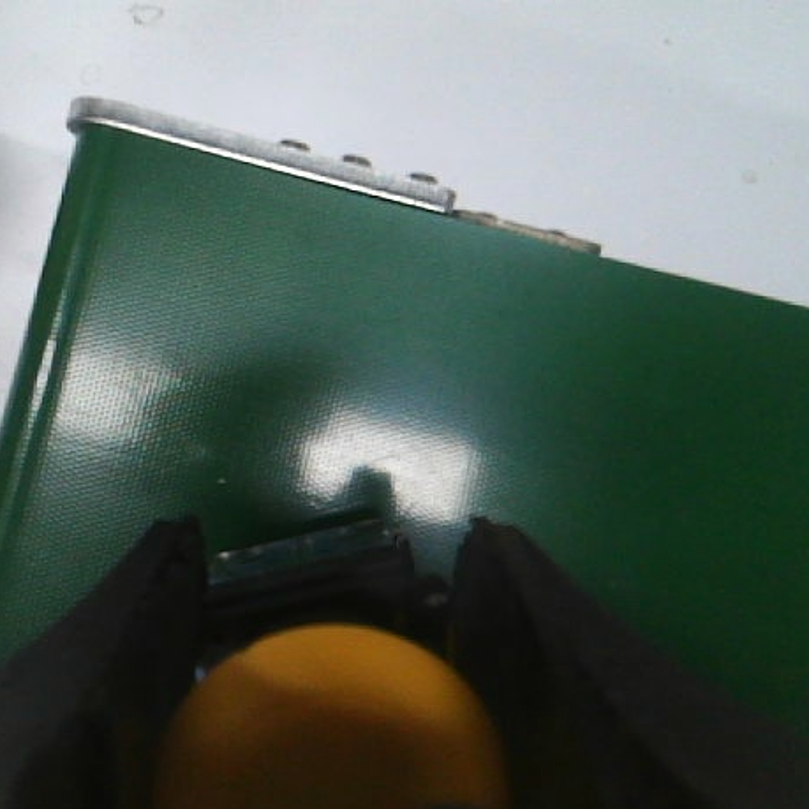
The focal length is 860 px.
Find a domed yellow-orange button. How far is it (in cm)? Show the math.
Pixel: (326, 732)
Opposite edges: (166, 735), (496, 735)
Apparent span = 496 - 166 = 330 px
Physical span ~ 3.8 cm
Distance from the camera = focal length * physical span / apparent span = 860 * 3.8 / 330 = 9.9 cm
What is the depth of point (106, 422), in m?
0.173
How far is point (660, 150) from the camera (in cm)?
25.5
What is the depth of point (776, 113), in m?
0.259
